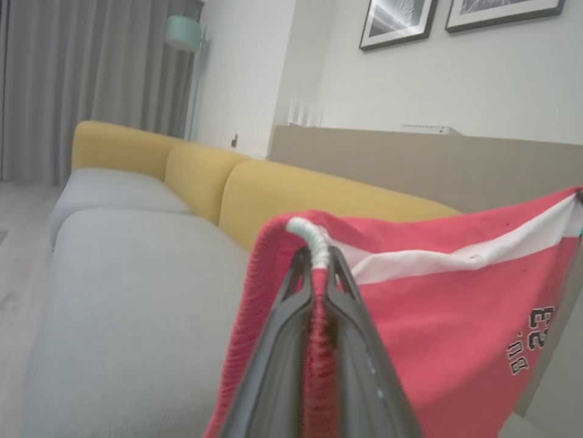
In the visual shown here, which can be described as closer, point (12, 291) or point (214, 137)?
point (12, 291)

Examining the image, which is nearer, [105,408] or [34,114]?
[105,408]

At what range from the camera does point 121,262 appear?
2.560 feet

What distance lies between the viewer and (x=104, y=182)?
1.758 meters

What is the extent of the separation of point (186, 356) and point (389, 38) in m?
1.580

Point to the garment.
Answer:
(444, 316)

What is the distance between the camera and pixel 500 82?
39.95 inches

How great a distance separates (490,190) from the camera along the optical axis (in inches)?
30.54

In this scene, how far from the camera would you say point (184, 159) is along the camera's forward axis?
207.6 centimetres

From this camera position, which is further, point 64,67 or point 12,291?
point 64,67

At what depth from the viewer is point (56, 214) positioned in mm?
1354

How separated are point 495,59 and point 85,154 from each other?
100.14 inches

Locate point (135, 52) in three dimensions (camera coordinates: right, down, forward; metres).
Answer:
(-1.488, -1.588, 2.977)

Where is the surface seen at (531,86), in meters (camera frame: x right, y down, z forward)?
(0.805, -0.447, 0.928)

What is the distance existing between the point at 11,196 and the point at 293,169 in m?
2.360

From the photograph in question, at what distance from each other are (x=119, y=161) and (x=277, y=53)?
56.34 inches

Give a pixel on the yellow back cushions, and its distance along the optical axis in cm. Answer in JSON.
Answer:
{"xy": [317, 194], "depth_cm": 93.5}

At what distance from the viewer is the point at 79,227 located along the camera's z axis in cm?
101.4

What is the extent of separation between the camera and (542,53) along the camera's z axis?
2.973 ft
